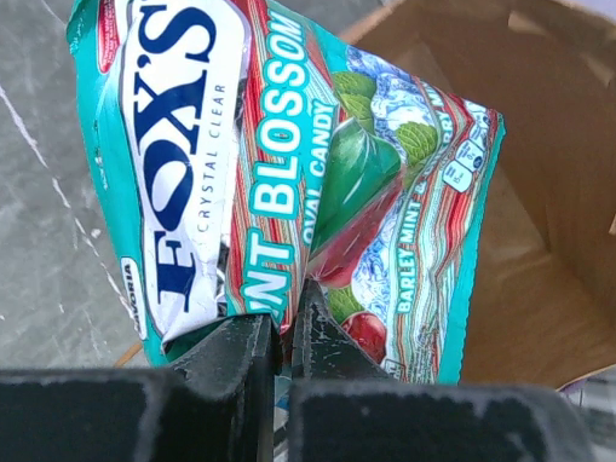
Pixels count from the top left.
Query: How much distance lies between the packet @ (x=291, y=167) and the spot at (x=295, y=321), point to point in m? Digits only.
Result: 0.036
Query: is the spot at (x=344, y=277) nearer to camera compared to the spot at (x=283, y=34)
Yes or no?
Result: No.
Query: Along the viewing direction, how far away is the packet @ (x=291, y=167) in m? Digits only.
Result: 0.113
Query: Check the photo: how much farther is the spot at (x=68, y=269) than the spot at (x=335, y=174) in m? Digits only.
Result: 0.305
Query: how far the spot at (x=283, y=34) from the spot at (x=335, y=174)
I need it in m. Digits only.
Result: 0.038
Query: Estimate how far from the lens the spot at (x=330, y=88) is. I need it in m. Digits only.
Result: 0.121
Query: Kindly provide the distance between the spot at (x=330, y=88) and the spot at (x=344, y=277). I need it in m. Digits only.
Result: 0.060
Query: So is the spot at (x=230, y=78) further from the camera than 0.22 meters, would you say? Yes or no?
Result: No.
